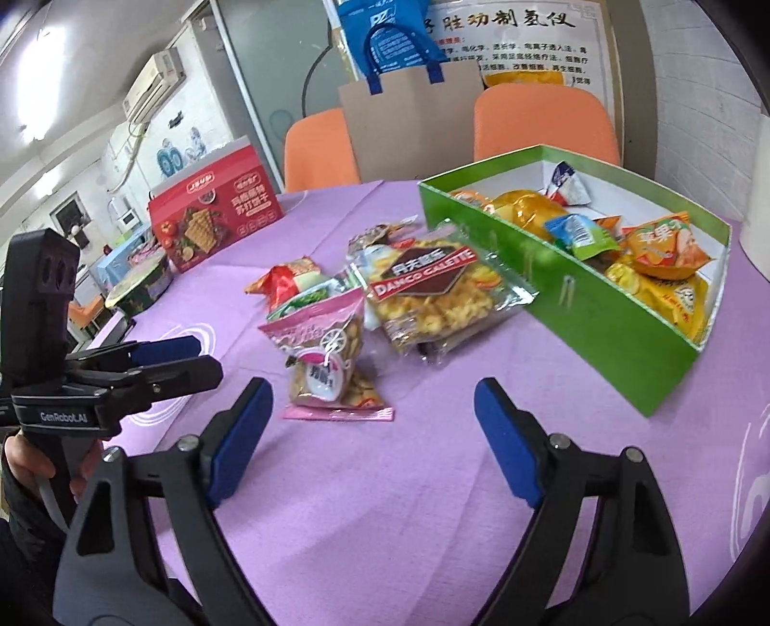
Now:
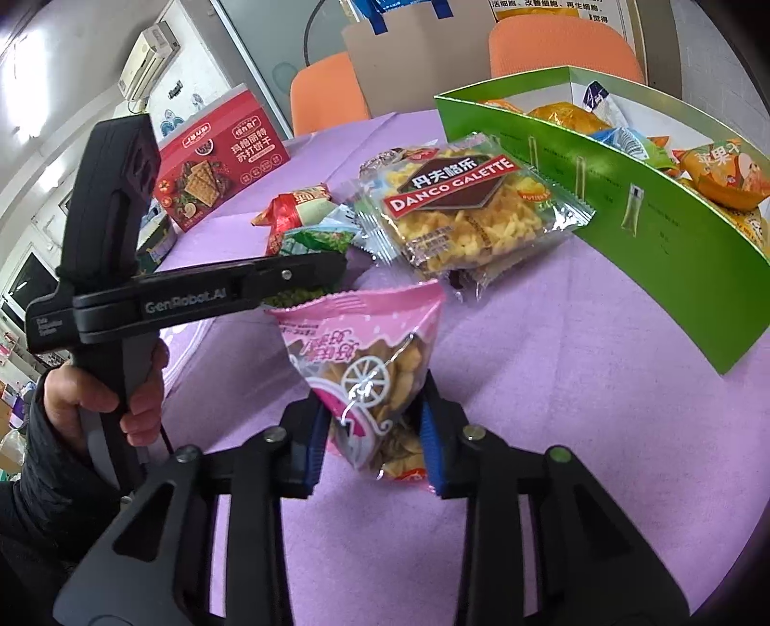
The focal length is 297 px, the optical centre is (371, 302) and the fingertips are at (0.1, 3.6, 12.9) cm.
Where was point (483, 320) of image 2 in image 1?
[443, 378]
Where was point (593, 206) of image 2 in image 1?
[537, 287]
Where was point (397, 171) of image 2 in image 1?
[381, 257]
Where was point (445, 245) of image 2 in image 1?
[414, 325]
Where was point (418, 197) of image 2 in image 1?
[397, 283]
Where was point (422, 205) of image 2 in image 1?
[399, 291]
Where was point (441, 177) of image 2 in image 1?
[416, 266]
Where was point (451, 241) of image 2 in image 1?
[419, 321]
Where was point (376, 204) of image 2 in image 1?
[362, 282]
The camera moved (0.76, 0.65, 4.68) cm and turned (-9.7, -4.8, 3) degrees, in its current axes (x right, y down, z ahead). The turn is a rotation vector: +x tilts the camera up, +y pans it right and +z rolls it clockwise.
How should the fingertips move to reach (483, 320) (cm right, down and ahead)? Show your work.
In image 1: (443, 378)
Lens distortion: too large to triangulate
Depth ≈ 14.3 cm
Right of the camera ≈ 5.7 cm
Down from the camera ≈ 0.9 cm
Offset = (right, down, depth) - fingertips = (5.7, 0.9, 14.3) - (0.1, 3.6, 12.9) = (5.6, -2.7, 1.4) cm
Between the fingers? no
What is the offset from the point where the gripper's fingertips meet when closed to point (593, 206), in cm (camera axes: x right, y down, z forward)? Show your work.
In image 1: (537, 287)
Lens distortion: too large to triangulate
Depth ≈ 12.3 cm
Right of the camera ≈ 12.2 cm
Down from the camera ≈ -5.3 cm
Offset = (right, down, depth) - fingertips = (12.2, -5.3, 12.3) - (0.1, 3.6, 12.9) = (12.1, -8.9, -0.6) cm
Between the fingers? no
